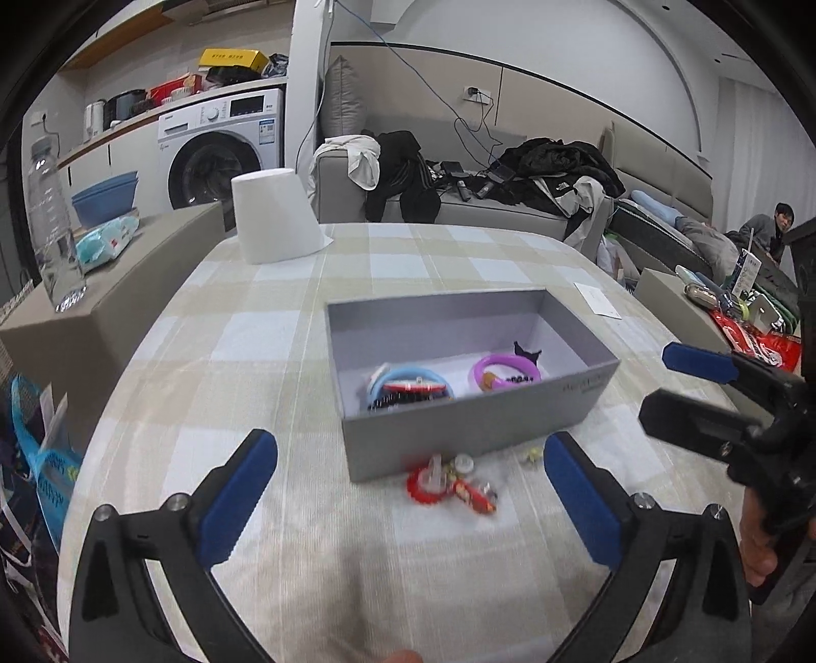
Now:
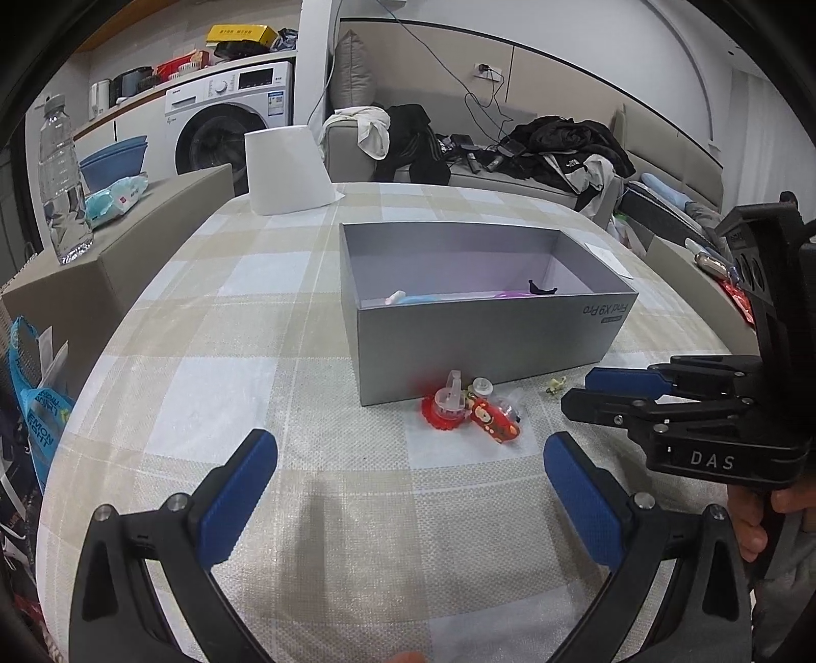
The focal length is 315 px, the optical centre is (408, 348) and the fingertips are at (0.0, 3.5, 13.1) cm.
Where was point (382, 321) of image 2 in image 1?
[366, 426]
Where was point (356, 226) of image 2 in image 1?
[339, 305]
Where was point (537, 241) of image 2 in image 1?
[523, 303]
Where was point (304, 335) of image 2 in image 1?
[295, 408]
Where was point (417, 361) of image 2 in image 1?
[401, 448]
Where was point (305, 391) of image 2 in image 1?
[299, 467]
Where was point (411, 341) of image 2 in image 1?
[394, 437]
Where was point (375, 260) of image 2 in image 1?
[359, 334]
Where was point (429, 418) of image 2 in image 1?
[414, 495]
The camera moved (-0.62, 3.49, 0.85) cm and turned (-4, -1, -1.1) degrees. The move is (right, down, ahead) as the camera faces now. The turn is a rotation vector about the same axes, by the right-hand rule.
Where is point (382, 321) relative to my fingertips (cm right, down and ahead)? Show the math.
Match in image 1: (366, 426)
Lens distortion: small
With the camera's turn undone = (366, 426) rotated by (4, 1, 1.1) degrees = (371, 402)
Shift in y = 402 - 321 = 81 px
Pixels from centre = 402 - 348 = 54 px
Depth = (focal length * move down - pixels from centre * move ahead) / shift = (315 * 3.49 - 54 * 0.85) / 81 = (1099.35 - 45.9) / 81 = 1053.45 / 81 = 13.0 cm
Right of the camera = (x - centre x) * depth / focal length = (382 - 408) * 13.0 / 315 = -1.1 cm
Down from the camera = (y - centre y) * depth / focal length = (321 - 348) * 13.0 / 315 = -1.1 cm
From the fingertips = (right, down, depth) - fingertips = (-1.1, -1.1, 13.0) - (0.0, 3.5, 13.1) = (-1.1, -4.6, -0.1) cm
Between the fingers? no
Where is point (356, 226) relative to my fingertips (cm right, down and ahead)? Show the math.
Match in image 1: (339, 305)
Lens distortion: too large to triangulate
Estimated depth ≈ 19.1 cm
Right of the camera ≈ -3.4 cm
Down from the camera ≈ -7.9 cm
From the fingertips = (right, down, depth) - fingertips = (-3.4, -7.9, 19.1) - (0.0, 3.5, 13.1) = (-3.4, -11.4, 6.0) cm
Between the fingers? no
